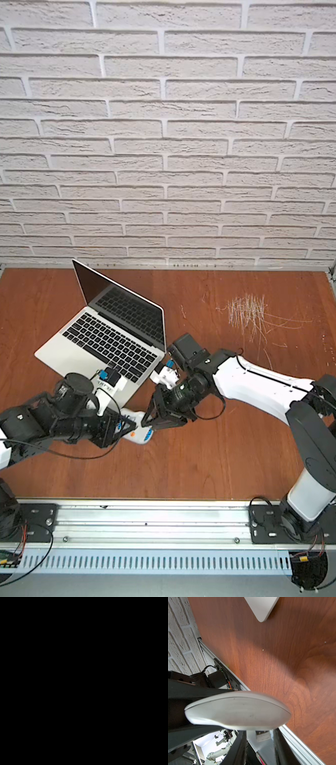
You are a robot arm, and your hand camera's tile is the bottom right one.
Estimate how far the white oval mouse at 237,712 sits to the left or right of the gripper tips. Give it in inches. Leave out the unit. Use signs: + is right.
-0.8
